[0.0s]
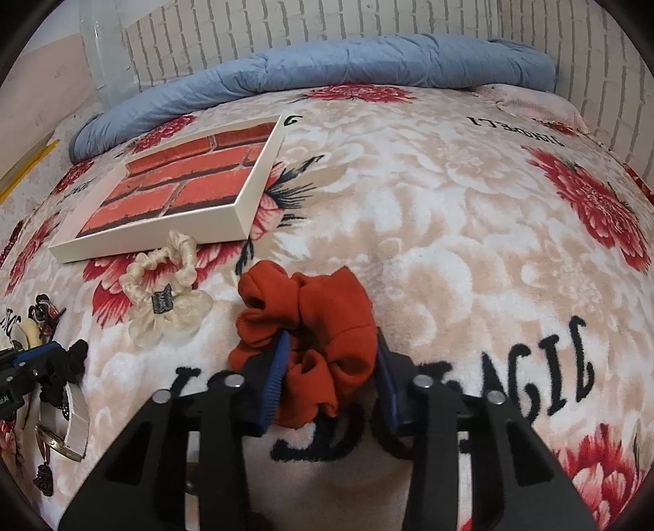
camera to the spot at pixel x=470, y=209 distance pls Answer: 18.8 centimeters
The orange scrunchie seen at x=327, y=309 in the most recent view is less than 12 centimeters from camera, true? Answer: yes
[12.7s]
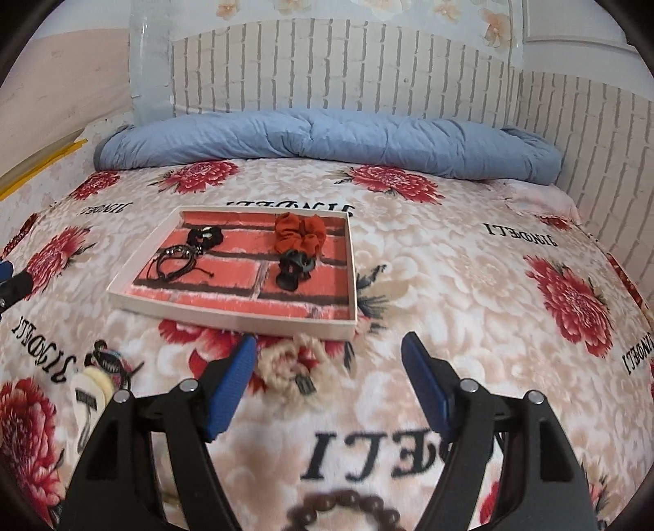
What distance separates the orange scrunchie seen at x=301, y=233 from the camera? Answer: 38.4 centimeters
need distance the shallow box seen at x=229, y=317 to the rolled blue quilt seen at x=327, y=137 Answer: 67.4 centimeters
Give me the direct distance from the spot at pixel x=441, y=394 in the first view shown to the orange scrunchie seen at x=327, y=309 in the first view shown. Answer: 5.3 centimeters
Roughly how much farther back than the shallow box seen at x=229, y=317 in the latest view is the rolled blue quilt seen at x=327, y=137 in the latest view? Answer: 47.8 centimeters
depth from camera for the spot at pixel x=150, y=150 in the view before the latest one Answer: 32.8 centimeters
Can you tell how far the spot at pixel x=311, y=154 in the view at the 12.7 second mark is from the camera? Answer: 74.9 centimeters
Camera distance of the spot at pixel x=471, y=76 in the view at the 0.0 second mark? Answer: 49.1 centimeters
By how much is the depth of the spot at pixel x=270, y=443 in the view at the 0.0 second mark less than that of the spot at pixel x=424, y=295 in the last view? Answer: 22.6 centimeters
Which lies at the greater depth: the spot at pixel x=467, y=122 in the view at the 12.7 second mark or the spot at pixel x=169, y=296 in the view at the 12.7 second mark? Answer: the spot at pixel x=467, y=122 in the view at the 12.7 second mark
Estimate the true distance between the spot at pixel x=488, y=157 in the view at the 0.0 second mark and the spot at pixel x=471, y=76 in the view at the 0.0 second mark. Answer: 53.9 centimeters
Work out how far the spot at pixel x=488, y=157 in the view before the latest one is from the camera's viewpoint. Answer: 25.2 centimeters
